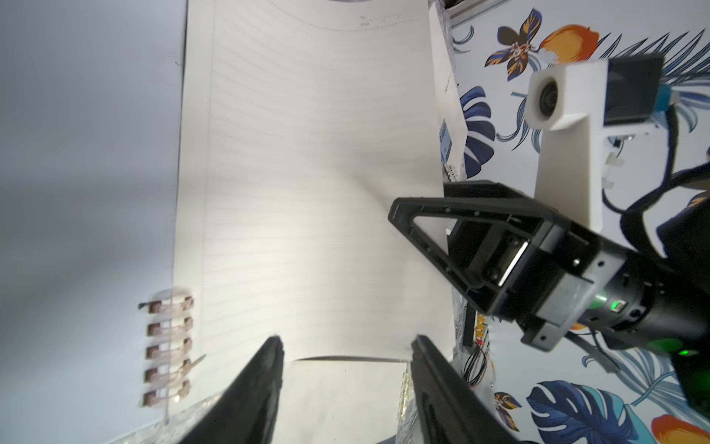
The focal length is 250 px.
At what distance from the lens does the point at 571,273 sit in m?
0.138

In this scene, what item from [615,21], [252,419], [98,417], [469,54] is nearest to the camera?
[252,419]

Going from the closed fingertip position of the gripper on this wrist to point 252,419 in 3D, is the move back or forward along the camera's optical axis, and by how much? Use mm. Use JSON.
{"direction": "back", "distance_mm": 26}

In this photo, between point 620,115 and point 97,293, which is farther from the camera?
point 620,115

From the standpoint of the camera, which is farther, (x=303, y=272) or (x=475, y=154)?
(x=475, y=154)

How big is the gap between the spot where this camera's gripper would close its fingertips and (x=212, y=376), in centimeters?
9.6

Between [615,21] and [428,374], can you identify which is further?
[615,21]

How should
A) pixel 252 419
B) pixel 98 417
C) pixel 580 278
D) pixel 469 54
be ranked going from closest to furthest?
1. pixel 252 419
2. pixel 98 417
3. pixel 580 278
4. pixel 469 54

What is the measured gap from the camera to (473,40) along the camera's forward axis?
592mm

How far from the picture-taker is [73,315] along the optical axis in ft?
0.328

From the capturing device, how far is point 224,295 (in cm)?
14.5

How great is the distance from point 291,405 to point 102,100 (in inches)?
7.87

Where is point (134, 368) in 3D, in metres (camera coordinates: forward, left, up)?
(0.113, 0.099, -0.068)

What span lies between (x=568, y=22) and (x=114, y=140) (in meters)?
0.726

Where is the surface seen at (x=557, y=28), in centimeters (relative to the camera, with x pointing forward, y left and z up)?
(49.7, -41.8, 34.1)

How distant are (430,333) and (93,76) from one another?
28.3 cm

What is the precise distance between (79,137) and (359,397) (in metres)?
0.265

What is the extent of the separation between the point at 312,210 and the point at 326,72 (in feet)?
0.360

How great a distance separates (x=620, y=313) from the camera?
15.3cm

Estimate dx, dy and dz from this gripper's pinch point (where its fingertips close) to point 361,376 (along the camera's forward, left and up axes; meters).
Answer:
(0.142, -0.011, -0.098)

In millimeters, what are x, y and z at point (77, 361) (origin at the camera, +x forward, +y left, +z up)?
(100, 110, -57)

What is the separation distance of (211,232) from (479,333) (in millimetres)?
562

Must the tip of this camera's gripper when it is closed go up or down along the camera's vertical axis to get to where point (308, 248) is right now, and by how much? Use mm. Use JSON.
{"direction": "up", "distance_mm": 23}

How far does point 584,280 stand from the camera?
13.7 centimetres

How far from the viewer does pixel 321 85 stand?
8.05 inches

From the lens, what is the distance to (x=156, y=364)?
4.71 inches

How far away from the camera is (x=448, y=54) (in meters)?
0.524
